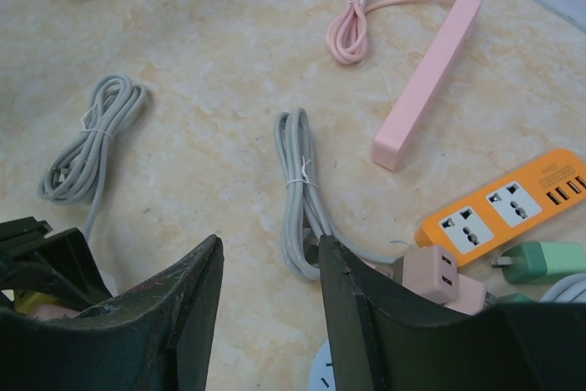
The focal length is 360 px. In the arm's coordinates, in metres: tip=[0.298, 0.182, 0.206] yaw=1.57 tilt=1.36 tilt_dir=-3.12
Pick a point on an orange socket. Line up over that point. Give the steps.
Orange socket: pixel (553, 182)
Spot straight below the gripper: (295, 319)
Offset right in the image ~ 0.230 m
Offset up in the image ~ 0.104 m
Image right, in the arm's axes = (cos(yaw), sin(yaw)) = (cos(1.57), sin(1.57)) = (0.001, 1.000)
Image up, in the arm's axes = (-sin(yaw), cos(yaw)) = (-1.000, 0.001)
Move = offset right * image right + offset up * image up = 0.230 * (0.001, 1.000) + 0.104 * (-1.000, 0.001) = (-0.104, 0.230) m
Target = tip + move = (0.298, 0.182) + (-0.104, 0.230) = (0.194, 0.412) m
Length of the move = sqrt((-0.104)**2 + 0.230**2) = 0.252 m
Lined up already (within 0.02 m)? 0.252 >= 0.02, so no
